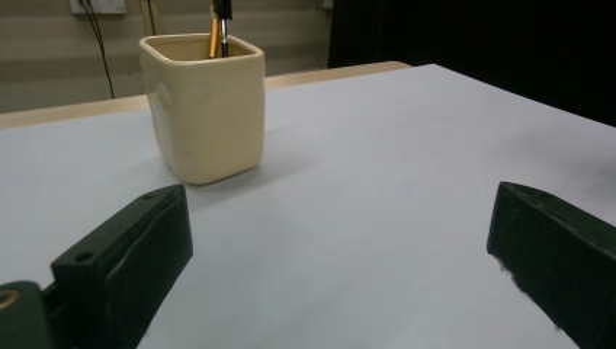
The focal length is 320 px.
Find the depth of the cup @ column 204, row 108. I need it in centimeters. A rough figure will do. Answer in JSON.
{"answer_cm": 24}

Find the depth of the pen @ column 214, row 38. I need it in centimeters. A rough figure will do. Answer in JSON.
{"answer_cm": 29}

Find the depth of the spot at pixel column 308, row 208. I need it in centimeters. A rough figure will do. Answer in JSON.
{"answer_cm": 27}

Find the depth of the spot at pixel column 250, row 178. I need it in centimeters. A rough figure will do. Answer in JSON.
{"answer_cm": 30}

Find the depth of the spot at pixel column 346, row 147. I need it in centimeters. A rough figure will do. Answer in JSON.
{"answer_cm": 36}

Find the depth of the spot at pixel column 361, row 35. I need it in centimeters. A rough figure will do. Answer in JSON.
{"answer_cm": 147}

